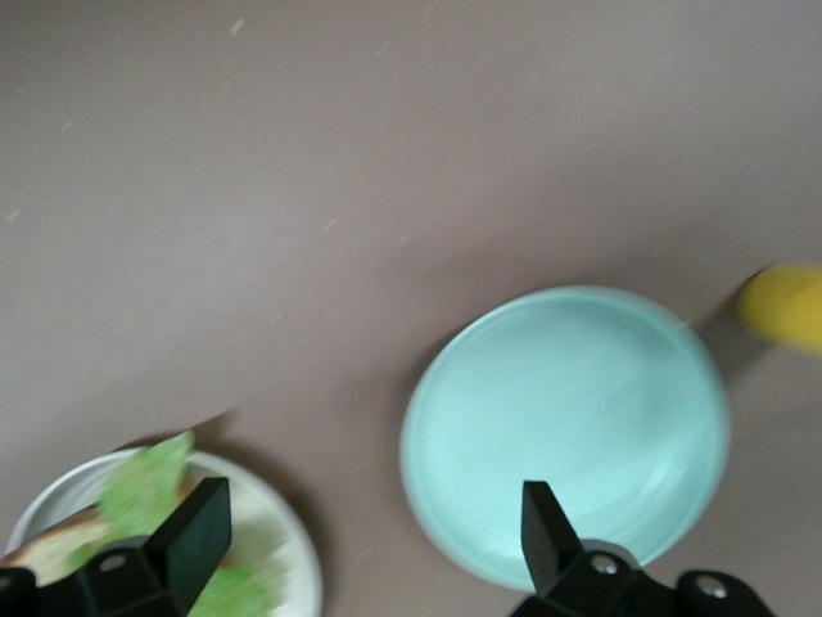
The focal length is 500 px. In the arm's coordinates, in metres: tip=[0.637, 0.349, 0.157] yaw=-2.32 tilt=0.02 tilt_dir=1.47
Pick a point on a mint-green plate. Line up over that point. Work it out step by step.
Mint-green plate: pixel (565, 424)
Spot straight below the gripper: (399, 370)
Offset right in the picture ≈ 0.108 m
Offset up in the picture ≈ -0.037 m
Picture right, in the arm's axes = (cos(yaw), sin(yaw)) = (cos(-2.32), sin(-2.32)) = (-0.681, -0.732)
Picture up, in the arm's axes = (-sin(yaw), cos(yaw)) = (0.732, -0.681)
Move = offset right × picture right + offset up × picture up = 0.108 × (-0.681, -0.732) + (-0.037) × (0.732, -0.681) = (-0.101, -0.054) m
Target = tip + move = (0.637, 0.349) + (-0.101, -0.054) = (0.536, 0.295) m
Distance to move = √((-0.101)² + (-0.054)²) = 0.115 m
Lined up before the move (within 0.02 m)? 0.115 ≥ 0.02, so no
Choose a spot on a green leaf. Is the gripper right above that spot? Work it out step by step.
Green leaf: pixel (147, 482)
Spot straight below the gripper: (399, 370)
Offset right in the picture ≈ -0.153 m
Offset up in the picture ≈ -0.060 m
Picture right, in the arm's axes = (cos(yaw), sin(yaw)) = (cos(-2.32), sin(-2.32)) = (-0.681, -0.732)
Picture up, in the arm's axes = (-sin(yaw), cos(yaw)) = (0.732, -0.681)
Move = offset right × picture right + offset up × picture up = -0.153 × (-0.681, -0.732) + (-0.060) × (0.732, -0.681) = (0.060, 0.153) m
Target = tip + move = (0.637, 0.349) + (0.060, 0.153) = (0.697, 0.502) m
Distance to move = √(0.060² + 0.153²) = 0.164 m
Lined up (within 0.02 m)? 0.164 ≥ 0.02, so no
